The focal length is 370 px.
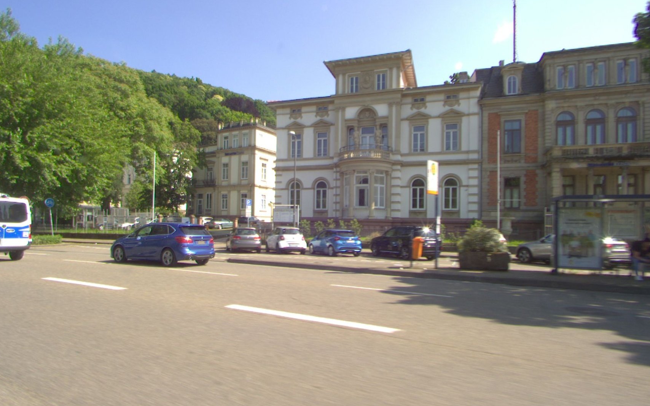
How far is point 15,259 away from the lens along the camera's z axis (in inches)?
561

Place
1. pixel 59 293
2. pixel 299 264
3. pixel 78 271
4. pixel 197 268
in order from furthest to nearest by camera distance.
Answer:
pixel 299 264 → pixel 197 268 → pixel 78 271 → pixel 59 293

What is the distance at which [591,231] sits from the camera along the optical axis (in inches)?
460

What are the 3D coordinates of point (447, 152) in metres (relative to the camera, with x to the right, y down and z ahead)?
(9.62, -3.78, 29.81)

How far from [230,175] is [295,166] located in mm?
21950

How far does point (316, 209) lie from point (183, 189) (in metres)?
25.7

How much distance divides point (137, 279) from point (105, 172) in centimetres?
2405

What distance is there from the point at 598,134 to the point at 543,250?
19.2m

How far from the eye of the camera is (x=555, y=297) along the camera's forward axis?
8.52m

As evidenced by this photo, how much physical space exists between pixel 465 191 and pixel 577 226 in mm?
17804

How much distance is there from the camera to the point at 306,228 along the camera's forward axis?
89.1ft

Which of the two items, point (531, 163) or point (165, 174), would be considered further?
point (165, 174)

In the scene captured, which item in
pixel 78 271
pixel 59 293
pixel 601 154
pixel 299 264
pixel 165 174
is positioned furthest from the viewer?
pixel 165 174

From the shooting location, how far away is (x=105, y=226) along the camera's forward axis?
108ft

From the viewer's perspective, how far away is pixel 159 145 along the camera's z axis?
4658 centimetres

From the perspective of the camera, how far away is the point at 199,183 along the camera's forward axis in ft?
193

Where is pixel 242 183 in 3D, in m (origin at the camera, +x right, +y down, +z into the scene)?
(-11.56, -2.64, 52.05)

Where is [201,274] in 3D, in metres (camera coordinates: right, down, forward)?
(-3.68, 2.03, 10.95)

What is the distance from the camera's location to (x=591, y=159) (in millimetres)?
24607

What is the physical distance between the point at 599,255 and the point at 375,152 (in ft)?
61.0

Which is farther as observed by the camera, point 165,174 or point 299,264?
point 165,174

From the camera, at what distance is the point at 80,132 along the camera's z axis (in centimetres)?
2525

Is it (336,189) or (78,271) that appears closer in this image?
(78,271)
